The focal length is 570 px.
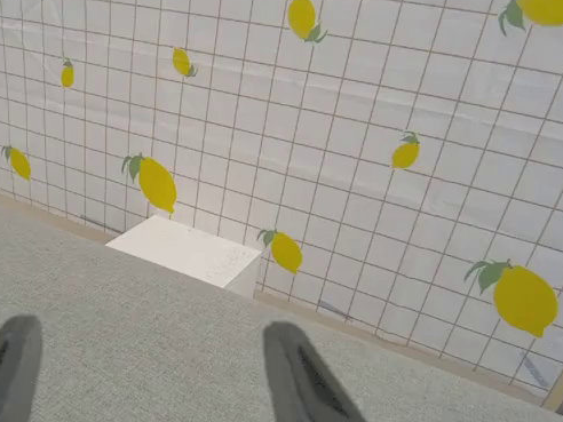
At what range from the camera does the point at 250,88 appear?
2.987 feet

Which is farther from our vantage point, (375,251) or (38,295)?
(375,251)

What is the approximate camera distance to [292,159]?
36.41 inches

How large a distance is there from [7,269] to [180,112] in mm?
599

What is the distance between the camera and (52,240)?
468 millimetres

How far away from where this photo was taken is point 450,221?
0.870 m

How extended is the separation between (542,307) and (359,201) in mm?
278

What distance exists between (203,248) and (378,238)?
277mm

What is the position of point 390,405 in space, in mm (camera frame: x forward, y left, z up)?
(357, -65, -118)

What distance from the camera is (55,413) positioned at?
0.281 m

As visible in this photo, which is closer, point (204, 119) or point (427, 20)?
point (427, 20)

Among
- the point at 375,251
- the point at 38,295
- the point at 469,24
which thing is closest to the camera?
the point at 38,295

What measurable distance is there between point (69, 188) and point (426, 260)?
0.675m

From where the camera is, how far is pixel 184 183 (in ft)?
3.303

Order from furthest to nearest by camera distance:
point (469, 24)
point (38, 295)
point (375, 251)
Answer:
point (375, 251), point (469, 24), point (38, 295)

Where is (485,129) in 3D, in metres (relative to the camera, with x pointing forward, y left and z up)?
(0.820, -0.250, 0.099)

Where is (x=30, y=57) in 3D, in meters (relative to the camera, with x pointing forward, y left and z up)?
(1.038, 0.470, 0.298)

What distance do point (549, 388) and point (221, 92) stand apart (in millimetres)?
645

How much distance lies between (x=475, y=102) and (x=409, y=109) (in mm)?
78

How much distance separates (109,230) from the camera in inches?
43.63

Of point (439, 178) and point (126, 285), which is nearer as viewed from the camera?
point (126, 285)

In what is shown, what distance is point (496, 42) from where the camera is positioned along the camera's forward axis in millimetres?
788

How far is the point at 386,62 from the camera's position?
0.836 m
